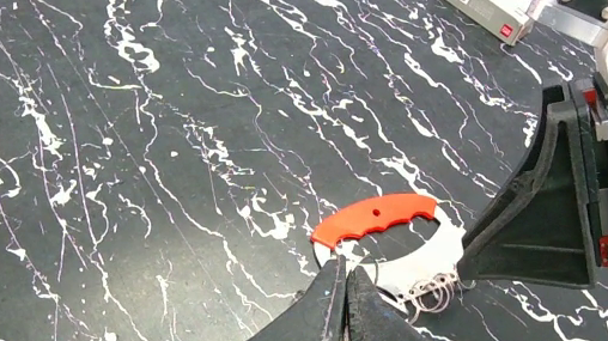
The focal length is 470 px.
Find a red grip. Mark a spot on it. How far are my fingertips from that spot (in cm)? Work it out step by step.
Where the fingertips would meet: at (345, 276), depth ≈ 14.9 cm
Red grip: at (369, 215), depth ≈ 38.0 cm
Forward = object depth - fingertip depth = 38.0 - 14.9 = 23.1 cm
Right of the fingertips ≈ 1.6 cm
Down from the fingertips ≈ -1.9 cm
Distance = sqrt(forward^2 + right^2 + down^2) = sqrt(23.1^2 + 1.6^2 + (-1.9)^2) = 23.2 cm
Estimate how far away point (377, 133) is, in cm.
43.3
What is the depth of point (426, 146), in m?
0.441
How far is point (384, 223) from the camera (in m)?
0.380
